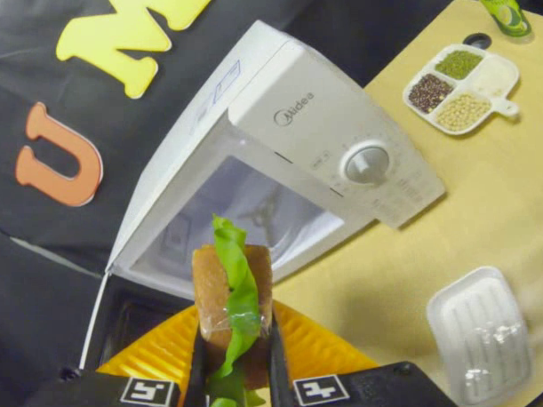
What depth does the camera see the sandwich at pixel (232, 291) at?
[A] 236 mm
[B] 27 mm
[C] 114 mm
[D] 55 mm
[C] 114 mm

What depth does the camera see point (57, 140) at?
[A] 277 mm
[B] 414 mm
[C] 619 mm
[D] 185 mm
[C] 619 mm

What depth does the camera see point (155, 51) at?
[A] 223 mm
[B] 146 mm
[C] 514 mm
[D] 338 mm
[C] 514 mm

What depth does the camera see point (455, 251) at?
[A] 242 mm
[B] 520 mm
[A] 242 mm

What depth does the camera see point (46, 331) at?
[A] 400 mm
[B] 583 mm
[B] 583 mm

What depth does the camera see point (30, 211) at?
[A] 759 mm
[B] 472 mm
[A] 759 mm

